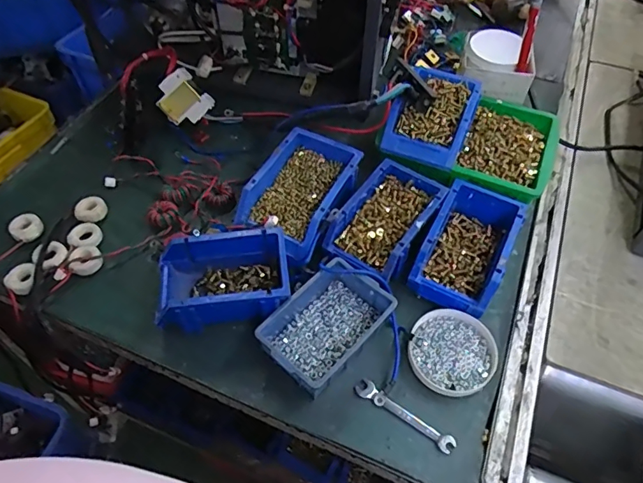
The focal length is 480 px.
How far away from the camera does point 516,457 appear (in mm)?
539

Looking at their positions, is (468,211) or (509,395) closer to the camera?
(509,395)

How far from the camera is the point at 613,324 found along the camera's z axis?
0.637 m

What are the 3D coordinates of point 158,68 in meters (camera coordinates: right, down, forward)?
(-0.271, -0.287, 0.798)

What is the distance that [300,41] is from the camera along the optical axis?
0.818m

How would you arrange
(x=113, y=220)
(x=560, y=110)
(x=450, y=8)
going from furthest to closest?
(x=450, y=8) > (x=560, y=110) > (x=113, y=220)

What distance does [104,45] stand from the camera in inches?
39.79

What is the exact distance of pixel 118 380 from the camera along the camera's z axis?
90.4 cm

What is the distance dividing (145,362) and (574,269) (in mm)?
595

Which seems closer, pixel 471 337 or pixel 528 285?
pixel 471 337

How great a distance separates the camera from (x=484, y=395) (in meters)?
0.558

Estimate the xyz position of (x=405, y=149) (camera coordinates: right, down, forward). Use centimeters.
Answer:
(11.9, -13.0, 68.4)

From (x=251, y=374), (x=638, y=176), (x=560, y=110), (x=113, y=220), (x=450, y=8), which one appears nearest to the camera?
(x=251, y=374)

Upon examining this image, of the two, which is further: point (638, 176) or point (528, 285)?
point (638, 176)

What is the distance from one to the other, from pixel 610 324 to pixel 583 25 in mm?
751

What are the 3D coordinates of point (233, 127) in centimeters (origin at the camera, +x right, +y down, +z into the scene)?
(-15.5, -20.0, 84.5)

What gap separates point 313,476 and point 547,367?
0.472 m

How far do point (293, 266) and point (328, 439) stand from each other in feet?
0.695

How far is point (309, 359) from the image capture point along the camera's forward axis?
1.877 ft

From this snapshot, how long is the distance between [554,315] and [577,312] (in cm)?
3.3

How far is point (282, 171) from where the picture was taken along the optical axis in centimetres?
70.1

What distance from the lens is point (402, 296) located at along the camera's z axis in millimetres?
633

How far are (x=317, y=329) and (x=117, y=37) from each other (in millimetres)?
817
